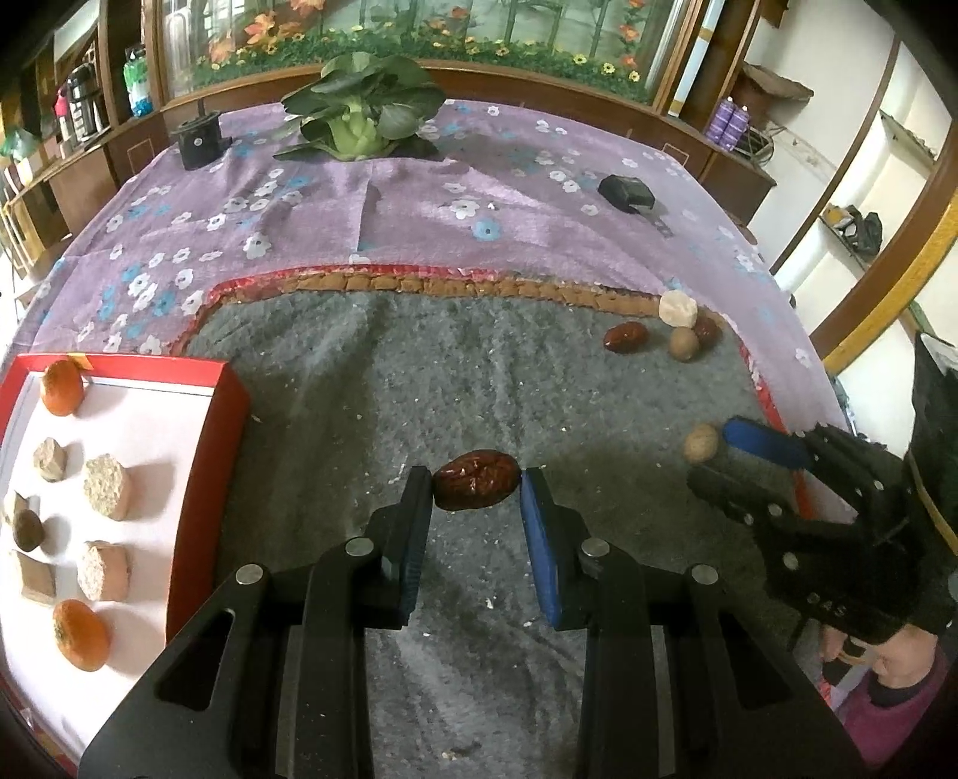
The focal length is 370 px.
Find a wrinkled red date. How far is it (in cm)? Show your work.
Position in the image: (476, 489)
Endpoints: (473, 450), (480, 508)
Size in pixels = √((480 − 473)² + (508 − 450)²) = 58 px
Real size ≈ 2.0 cm
Distance = focal length × real size ÷ size in pixels = 370 × 2.0 ÷ 58 = 12.8 cm
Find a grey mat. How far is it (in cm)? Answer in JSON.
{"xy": [420, 372], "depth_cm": 18.2}
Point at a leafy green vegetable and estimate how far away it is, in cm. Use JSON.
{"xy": [360, 114], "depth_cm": 25.7}
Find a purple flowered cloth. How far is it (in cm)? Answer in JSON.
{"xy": [420, 204], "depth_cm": 26.6}
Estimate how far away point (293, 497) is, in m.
0.14
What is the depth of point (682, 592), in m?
0.07
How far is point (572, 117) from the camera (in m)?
1.01
